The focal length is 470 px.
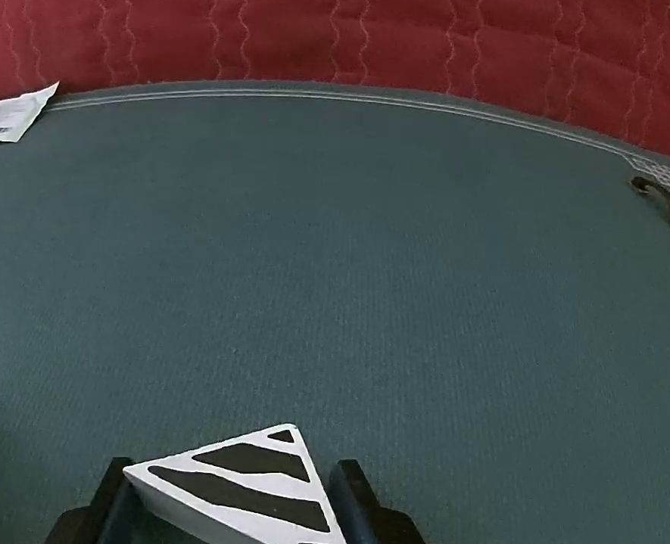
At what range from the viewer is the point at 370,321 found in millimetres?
173

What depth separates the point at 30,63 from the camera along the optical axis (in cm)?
34.1

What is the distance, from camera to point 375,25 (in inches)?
13.92

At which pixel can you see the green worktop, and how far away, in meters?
(307, 289), 0.182 meters

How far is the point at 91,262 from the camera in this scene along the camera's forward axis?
0.184 m

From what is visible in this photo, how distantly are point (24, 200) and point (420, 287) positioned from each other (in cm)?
21.5

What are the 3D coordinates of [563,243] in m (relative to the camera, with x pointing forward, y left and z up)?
(0.232, -0.125, 0.020)

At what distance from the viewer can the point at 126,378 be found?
0.140m

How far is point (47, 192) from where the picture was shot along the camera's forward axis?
228 millimetres

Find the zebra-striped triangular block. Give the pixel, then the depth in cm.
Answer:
[258, 501], 9.0 cm

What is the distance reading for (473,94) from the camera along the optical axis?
38.6cm

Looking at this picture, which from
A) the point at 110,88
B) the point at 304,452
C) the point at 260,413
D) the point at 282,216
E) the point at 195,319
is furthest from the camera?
the point at 110,88

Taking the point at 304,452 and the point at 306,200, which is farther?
the point at 306,200

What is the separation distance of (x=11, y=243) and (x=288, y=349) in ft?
0.501

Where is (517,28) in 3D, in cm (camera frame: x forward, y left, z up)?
(34.7, -16.8, 21.4)

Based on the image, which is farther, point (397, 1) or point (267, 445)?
point (397, 1)

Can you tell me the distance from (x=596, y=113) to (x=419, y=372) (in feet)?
1.240

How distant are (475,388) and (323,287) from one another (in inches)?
2.73

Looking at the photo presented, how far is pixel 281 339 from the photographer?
0.161 meters
